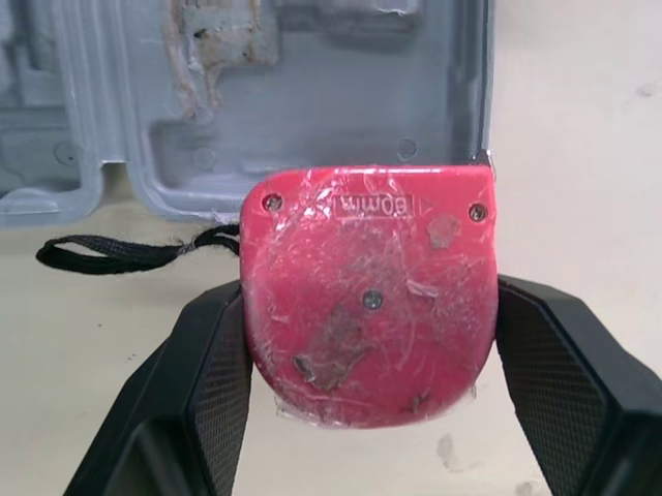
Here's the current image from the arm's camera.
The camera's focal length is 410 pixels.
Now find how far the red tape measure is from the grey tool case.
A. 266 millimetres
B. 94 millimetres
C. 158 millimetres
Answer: B.
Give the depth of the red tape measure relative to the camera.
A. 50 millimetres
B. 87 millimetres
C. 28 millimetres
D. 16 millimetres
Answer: B.
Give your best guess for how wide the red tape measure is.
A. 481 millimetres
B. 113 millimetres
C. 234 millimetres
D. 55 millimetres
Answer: D.
